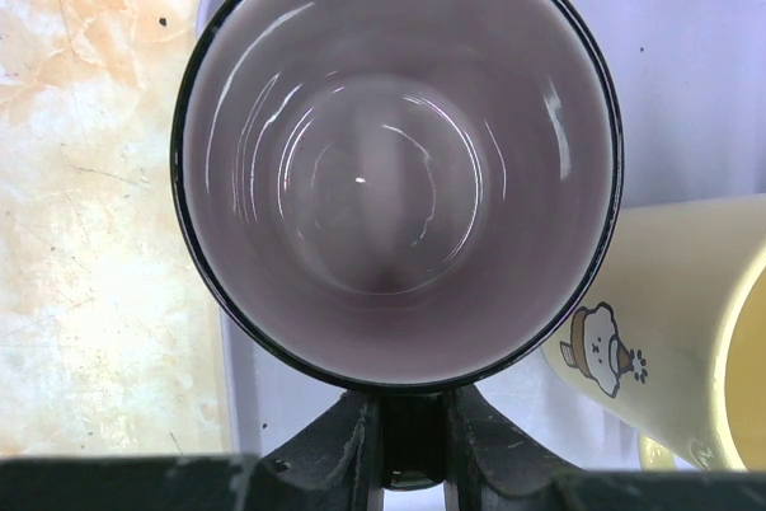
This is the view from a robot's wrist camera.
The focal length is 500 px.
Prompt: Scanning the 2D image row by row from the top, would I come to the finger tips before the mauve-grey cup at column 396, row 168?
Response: no

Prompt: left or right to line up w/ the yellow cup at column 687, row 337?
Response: right

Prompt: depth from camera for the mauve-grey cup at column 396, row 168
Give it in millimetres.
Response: 134 millimetres

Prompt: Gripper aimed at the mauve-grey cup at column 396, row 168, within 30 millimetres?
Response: no

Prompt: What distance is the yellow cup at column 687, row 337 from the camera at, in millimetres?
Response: 112 millimetres

